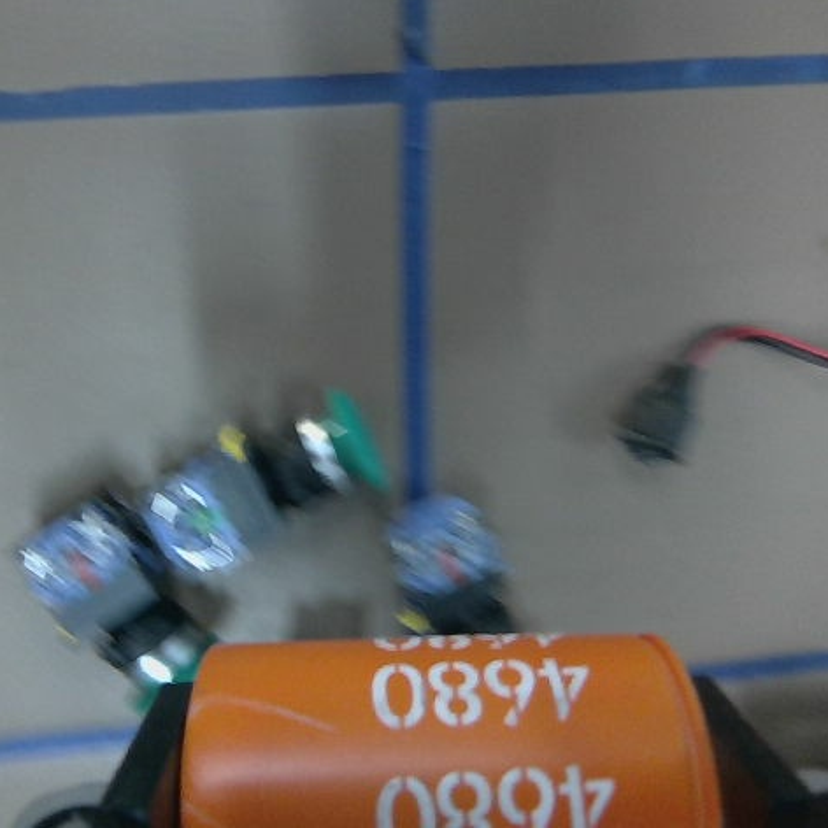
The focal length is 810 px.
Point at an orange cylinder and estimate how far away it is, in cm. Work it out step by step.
Location: (456, 730)
Opposite edges: (186, 731), (706, 731)
Size in the image = 706 - 186 = 520 px
Real size ~ 7.3 cm
Distance from the camera = focal length * real size / size in the image = 810 * 7.3 / 520 = 11.4 cm
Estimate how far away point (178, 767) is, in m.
0.117
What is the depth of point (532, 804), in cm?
10.6
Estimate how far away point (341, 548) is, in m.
0.329
